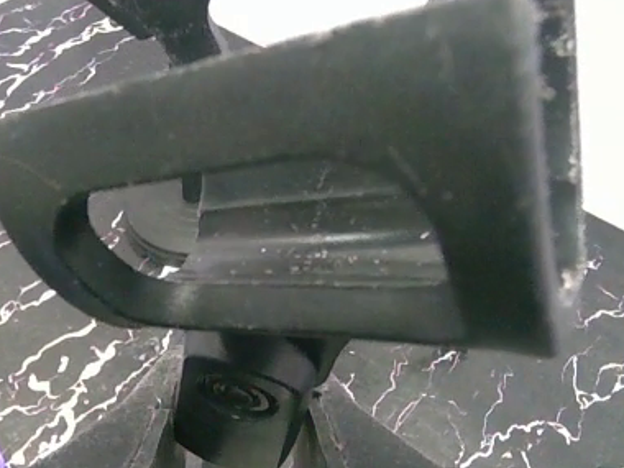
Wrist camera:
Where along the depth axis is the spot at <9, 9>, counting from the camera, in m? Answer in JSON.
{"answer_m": 0.678}
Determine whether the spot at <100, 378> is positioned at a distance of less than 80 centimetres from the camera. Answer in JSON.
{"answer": true}
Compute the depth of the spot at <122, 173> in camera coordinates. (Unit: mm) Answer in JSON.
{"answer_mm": 60}
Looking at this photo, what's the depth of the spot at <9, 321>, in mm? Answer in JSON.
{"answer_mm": 422}
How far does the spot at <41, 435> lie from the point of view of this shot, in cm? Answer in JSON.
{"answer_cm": 37.0}
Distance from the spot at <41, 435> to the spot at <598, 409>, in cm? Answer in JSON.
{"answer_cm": 35.7}
